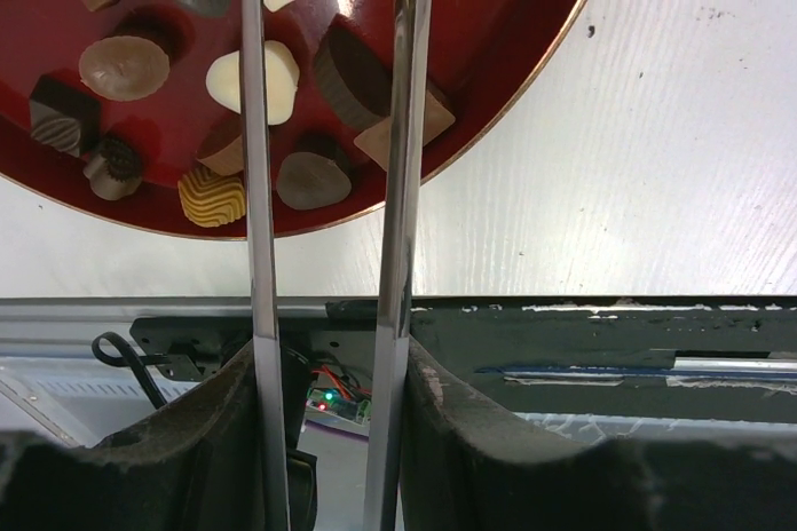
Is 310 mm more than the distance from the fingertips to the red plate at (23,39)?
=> yes
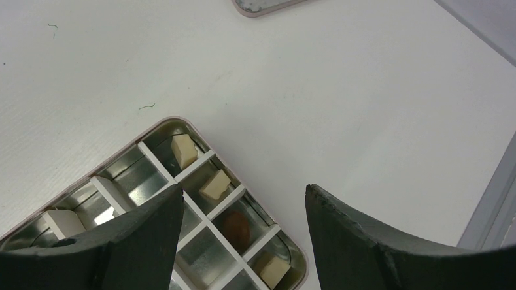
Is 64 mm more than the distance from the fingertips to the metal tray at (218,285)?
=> no
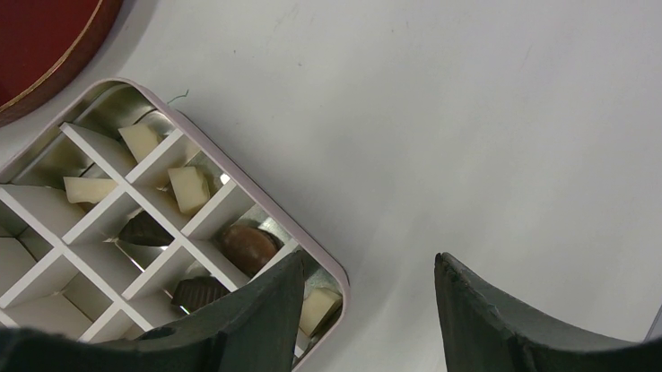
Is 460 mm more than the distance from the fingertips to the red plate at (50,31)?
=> yes
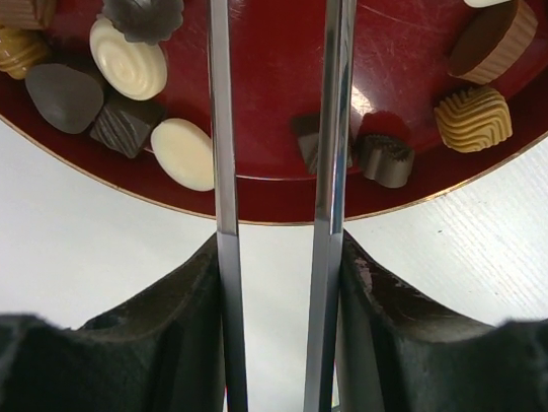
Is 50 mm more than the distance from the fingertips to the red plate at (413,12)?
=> no
